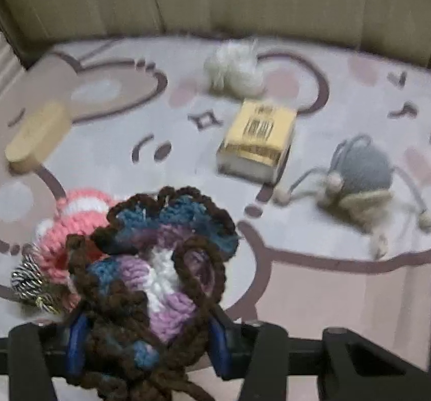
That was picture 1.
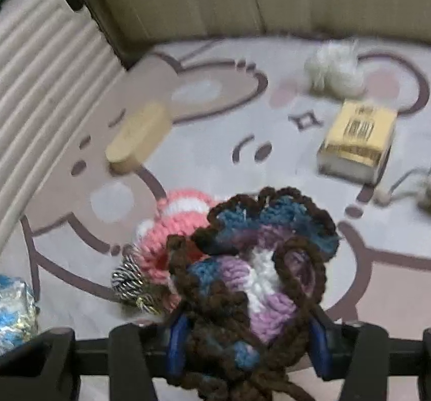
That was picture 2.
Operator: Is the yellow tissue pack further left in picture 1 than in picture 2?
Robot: yes
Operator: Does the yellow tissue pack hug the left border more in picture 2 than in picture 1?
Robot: no
